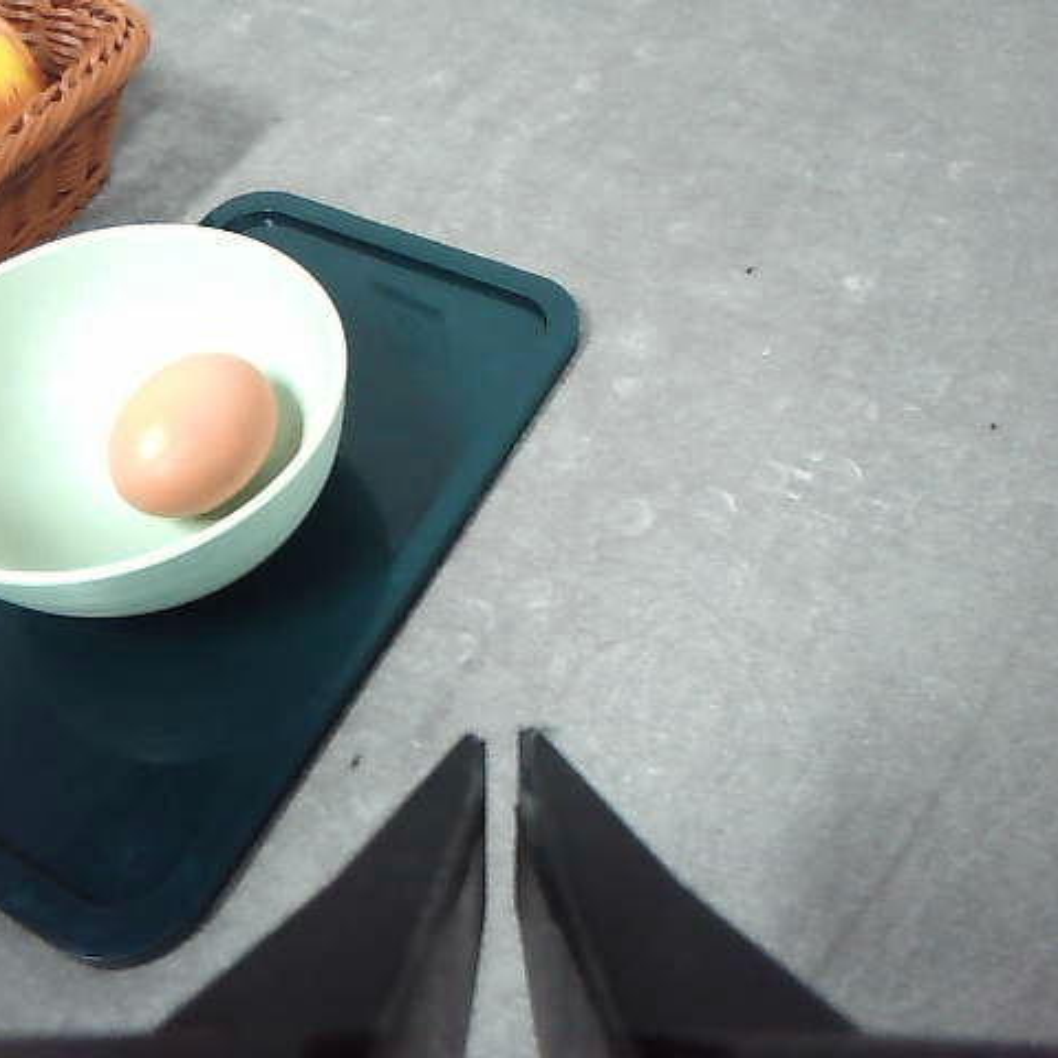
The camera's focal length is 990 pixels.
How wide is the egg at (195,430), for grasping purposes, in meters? About 0.05 m, judging by the image.
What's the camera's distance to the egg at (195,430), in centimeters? The egg at (195,430) sits about 28 cm away.
